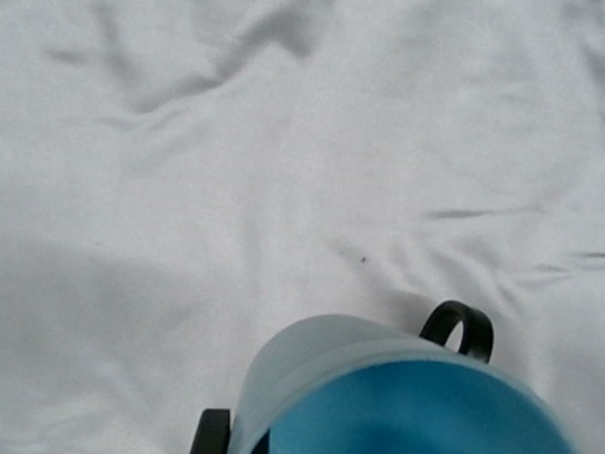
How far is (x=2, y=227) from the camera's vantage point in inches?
13.30

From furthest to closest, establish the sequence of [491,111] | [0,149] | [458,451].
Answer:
[491,111], [0,149], [458,451]

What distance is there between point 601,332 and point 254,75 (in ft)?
0.852

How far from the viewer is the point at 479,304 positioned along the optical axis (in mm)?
367

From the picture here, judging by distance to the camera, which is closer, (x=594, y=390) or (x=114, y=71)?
(x=114, y=71)

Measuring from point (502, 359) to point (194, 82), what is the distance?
0.245 metres

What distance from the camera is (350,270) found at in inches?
14.13

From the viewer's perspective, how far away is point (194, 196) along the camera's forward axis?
34.8 cm

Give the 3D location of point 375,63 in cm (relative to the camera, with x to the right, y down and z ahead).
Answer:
(4.2, -9.5, 35.5)

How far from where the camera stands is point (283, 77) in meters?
0.349

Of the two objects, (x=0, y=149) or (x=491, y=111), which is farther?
(x=491, y=111)

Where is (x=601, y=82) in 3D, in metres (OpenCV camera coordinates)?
(0.177, -0.086, 0.369)

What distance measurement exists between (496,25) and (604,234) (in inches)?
5.53

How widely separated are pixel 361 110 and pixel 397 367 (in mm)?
195

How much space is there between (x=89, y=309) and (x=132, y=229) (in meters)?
0.053

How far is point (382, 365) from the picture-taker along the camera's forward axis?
197 mm

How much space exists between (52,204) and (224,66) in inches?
4.97

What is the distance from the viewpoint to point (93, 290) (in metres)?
0.345

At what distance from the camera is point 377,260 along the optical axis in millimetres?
360

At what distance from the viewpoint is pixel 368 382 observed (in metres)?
0.198

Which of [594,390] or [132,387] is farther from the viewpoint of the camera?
[594,390]

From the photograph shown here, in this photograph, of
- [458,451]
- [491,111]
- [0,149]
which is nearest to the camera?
[458,451]

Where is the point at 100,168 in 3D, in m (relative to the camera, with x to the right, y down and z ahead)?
(-0.116, -0.034, 0.342)
